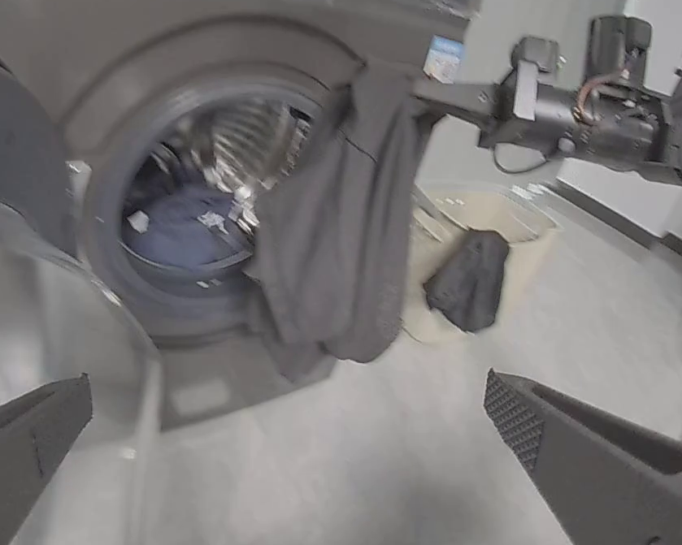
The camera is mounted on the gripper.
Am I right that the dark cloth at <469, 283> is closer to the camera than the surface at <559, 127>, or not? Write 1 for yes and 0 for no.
0
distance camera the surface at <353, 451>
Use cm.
82.6 cm
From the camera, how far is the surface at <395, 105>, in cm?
33.9 cm
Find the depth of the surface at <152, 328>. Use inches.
20.8 in
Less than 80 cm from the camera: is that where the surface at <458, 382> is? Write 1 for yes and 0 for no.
0
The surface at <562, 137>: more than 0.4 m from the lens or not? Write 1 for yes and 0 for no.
0
